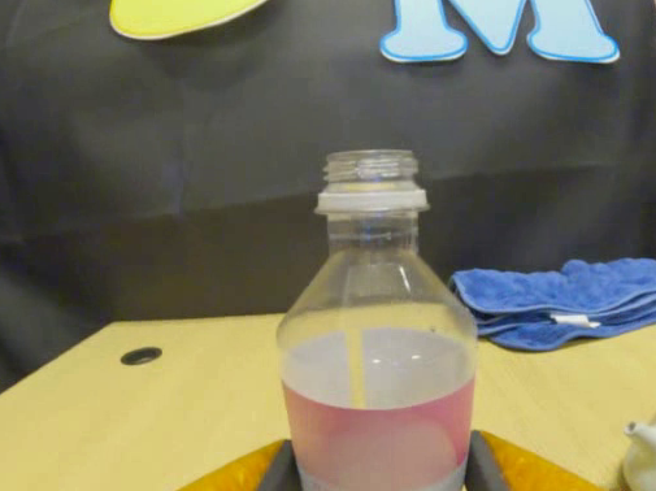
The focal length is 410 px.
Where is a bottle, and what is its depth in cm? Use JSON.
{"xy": [378, 327], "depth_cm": 9.9}
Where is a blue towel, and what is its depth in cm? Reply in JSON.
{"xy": [592, 302], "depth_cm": 41.0}
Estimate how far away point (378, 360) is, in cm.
9.7
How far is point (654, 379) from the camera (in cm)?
27.4
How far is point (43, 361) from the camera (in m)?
0.56
